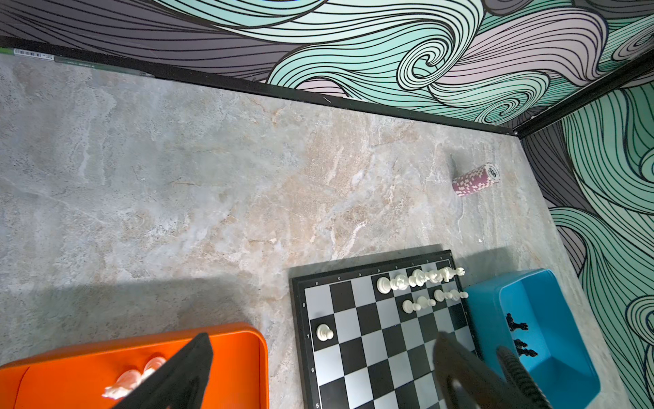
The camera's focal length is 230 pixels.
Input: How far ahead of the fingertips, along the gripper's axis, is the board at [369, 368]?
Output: Close to 10.6 cm.
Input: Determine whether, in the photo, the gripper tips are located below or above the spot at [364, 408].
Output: In the photo, the gripper tips are above the spot at [364, 408].
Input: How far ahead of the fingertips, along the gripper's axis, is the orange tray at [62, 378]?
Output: Close to 5.3 cm.
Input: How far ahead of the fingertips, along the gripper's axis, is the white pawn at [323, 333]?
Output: Close to 11.5 cm.
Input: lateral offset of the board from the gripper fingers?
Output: Close to 5.9 cm to the right.
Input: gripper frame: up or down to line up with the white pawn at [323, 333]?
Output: You'd move down.
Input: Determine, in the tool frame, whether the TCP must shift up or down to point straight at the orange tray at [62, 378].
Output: Move down.
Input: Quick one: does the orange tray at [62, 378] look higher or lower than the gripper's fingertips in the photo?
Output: In the photo, the orange tray at [62, 378] appears lower than the gripper's fingertips.
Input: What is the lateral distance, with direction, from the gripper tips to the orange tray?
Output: Looks like 21.4 cm to the left.
